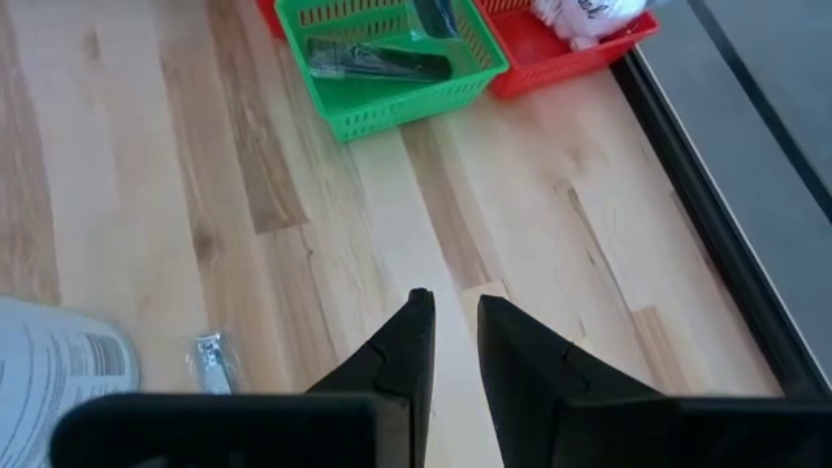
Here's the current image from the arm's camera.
Q1. Panning which way, left or right, would carry the tub @ [59, 358] out of view before it ever reaches the centre?
A1. right

Q2. Tapping the small sachet @ [212, 362] on its right edge sends it which way, away from the centre or toward the centre of the image?
A2. away from the centre

Q3. Is it true that the small sachet @ [212, 362] is anywhere but the right half of the image?
A3. yes

